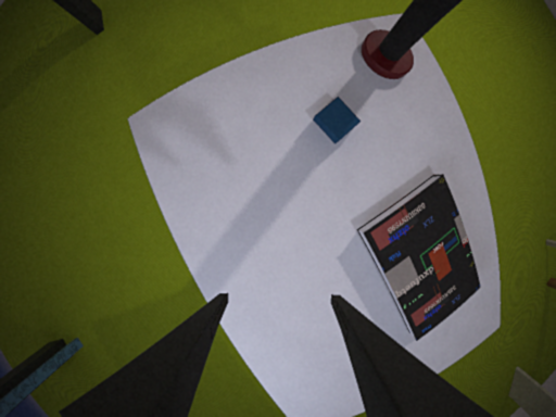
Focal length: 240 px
Measured from the camera, the block at <336, 119> is 30.9 cm away.
Measured from the camera, the book at <424, 255> is 32.3 cm away.
Measured from the camera, the spot at pixel <477, 110> is 112.0 cm away.
Measured from the camera, the spot at pixel <506, 260> is 120.9 cm away.
Measured from the camera, the spot at pixel <379, 124> is 33.4 cm away.
Measured from the camera, the spot at pixel <105, 315> is 123.3 cm away.
Between the spot at pixel <205, 99> and the spot at pixel <187, 5>, the one that comes first in depth is the spot at pixel <205, 99>.
